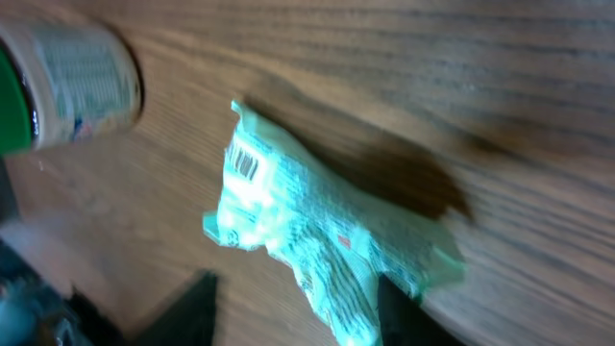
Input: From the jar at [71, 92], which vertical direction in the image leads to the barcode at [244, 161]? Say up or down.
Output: down
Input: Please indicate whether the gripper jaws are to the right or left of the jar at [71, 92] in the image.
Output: right
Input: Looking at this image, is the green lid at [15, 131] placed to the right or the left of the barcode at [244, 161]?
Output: left
